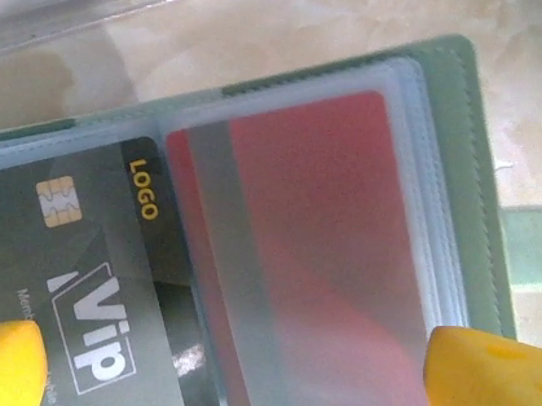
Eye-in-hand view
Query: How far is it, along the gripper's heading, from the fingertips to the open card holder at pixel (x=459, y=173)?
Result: ~2.9 cm.
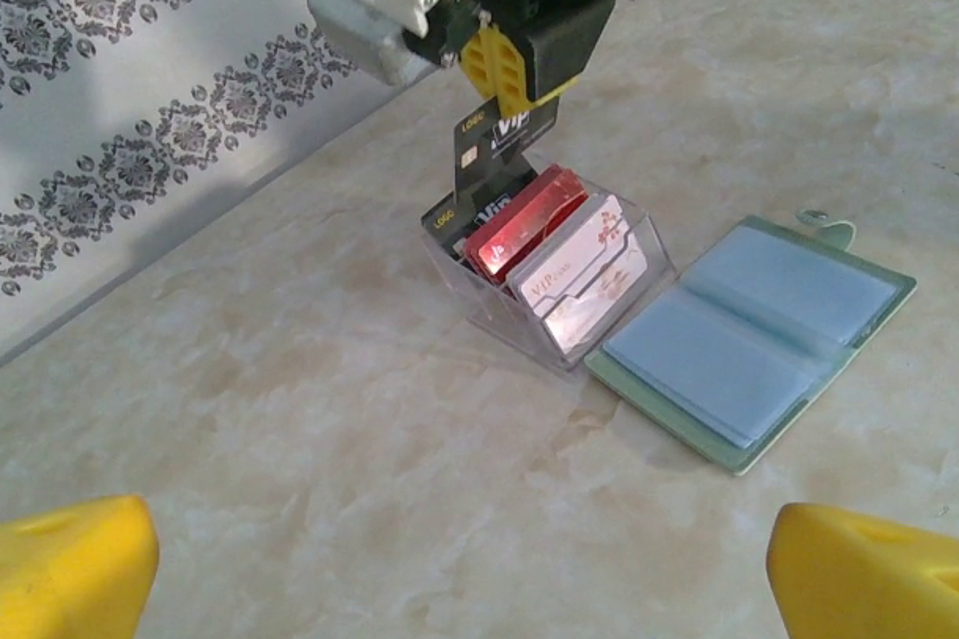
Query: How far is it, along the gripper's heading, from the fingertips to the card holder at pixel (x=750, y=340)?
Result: ~22.4 cm.
